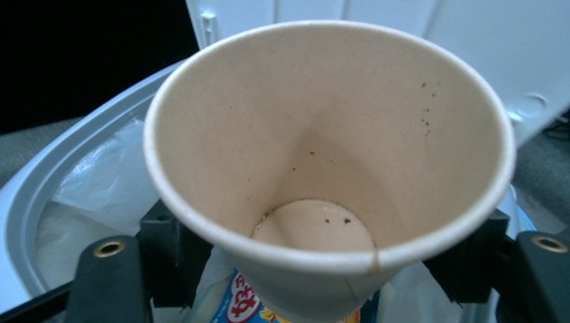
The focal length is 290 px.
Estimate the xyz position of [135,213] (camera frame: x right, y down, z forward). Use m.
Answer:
(-0.086, 0.030, 0.168)

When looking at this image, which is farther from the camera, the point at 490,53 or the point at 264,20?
the point at 264,20

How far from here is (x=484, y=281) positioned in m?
0.07

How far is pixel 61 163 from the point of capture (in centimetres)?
12.9

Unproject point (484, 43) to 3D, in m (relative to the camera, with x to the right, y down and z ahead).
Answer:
(0.068, -0.040, 0.098)

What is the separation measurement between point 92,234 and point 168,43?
128.8cm

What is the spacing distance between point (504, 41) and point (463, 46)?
12mm

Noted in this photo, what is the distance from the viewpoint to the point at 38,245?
124 mm

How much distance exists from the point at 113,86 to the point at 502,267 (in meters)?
1.49

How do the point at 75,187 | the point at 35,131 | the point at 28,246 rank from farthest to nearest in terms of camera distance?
the point at 35,131 → the point at 75,187 → the point at 28,246

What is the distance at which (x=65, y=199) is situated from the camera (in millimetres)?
134

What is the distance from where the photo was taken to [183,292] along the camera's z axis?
2.85 inches

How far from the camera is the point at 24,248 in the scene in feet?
0.34

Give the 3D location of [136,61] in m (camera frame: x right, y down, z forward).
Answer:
(-0.632, -0.426, 1.241)

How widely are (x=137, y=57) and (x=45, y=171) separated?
130.3 centimetres

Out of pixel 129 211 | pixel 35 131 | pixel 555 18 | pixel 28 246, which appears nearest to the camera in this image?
pixel 555 18

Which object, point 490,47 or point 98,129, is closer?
point 490,47

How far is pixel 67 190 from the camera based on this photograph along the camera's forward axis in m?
0.13

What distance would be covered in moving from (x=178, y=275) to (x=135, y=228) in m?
0.12

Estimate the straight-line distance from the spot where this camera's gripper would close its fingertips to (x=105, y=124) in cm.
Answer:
10.6

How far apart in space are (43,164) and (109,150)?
0.03 metres

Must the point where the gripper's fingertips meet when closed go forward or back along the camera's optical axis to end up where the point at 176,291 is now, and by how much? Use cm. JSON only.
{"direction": "back", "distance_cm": 4.1}

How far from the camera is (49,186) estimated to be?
0.12 meters

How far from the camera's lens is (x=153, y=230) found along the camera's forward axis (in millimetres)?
68

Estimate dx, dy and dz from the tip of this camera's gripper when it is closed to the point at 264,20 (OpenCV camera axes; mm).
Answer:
(-19, -73, 26)

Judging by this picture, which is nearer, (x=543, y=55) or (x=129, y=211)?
(x=543, y=55)

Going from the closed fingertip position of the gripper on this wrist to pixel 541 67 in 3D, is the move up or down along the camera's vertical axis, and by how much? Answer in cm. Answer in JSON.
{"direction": "up", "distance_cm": 3.6}
